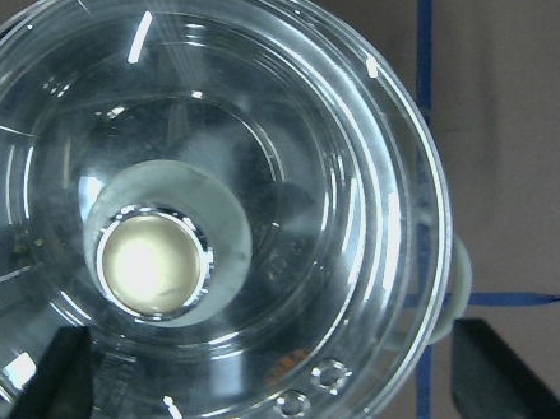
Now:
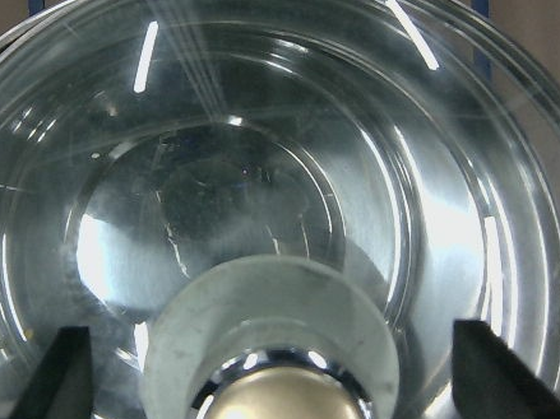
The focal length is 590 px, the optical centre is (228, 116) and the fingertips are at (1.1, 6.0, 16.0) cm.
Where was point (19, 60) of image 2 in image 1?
[33, 27]
